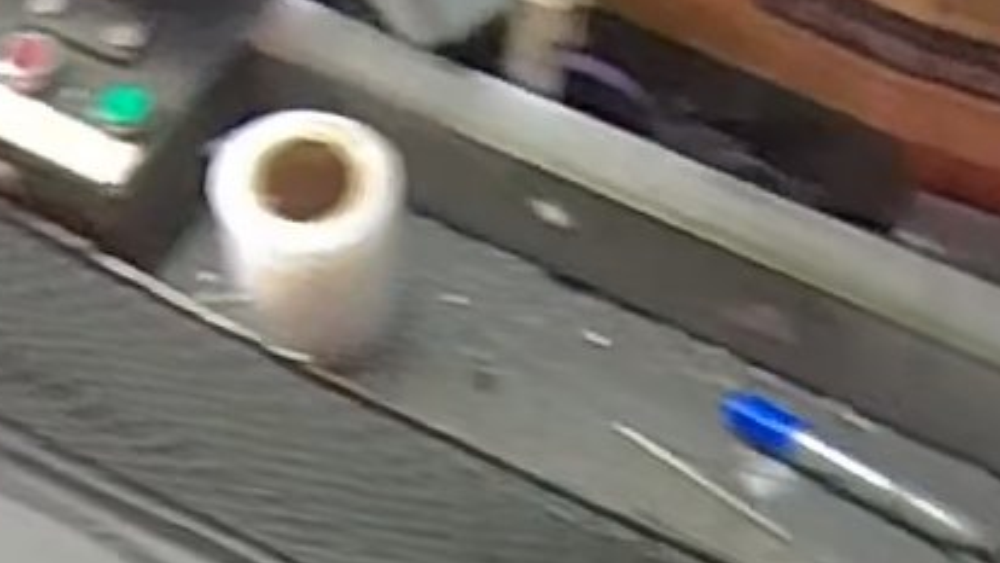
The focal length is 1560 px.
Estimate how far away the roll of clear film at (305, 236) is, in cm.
73.9
